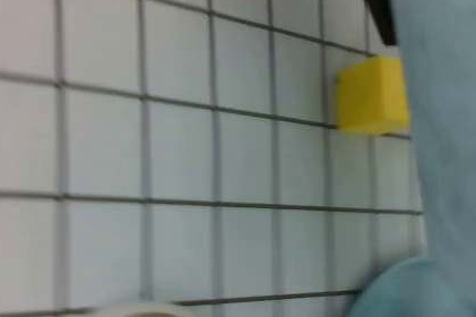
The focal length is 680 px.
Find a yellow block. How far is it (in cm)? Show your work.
Location: (372, 106)
Opposite edges: (369, 59), (374, 134)
Size in pixels = sqrt((374 - 369)**2 + (134 - 59)**2) = 75 px
Physical size ~ 4.1 cm
Distance from the camera = focal length * physical size / size in pixels = 680 * 4.1 / 75 = 37.2 cm
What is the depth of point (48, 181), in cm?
27.2
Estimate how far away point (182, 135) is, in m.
0.314
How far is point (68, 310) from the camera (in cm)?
27.2
